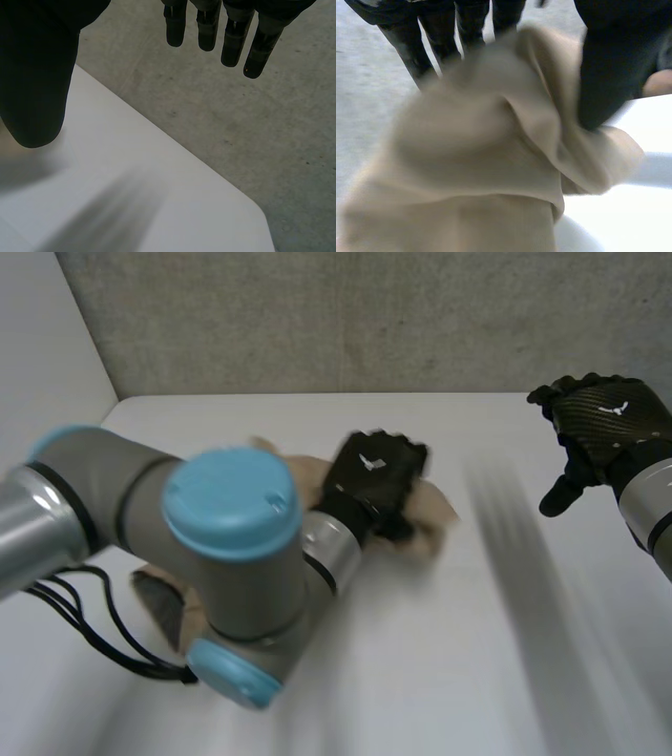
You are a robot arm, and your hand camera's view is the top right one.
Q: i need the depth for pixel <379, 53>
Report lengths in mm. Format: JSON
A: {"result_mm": 586}
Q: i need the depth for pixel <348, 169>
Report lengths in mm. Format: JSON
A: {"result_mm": 530}
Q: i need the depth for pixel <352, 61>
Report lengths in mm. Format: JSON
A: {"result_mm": 547}
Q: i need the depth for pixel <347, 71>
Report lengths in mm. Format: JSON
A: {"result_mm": 539}
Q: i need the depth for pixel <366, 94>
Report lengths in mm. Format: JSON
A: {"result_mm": 562}
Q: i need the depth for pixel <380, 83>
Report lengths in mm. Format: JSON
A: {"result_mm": 583}
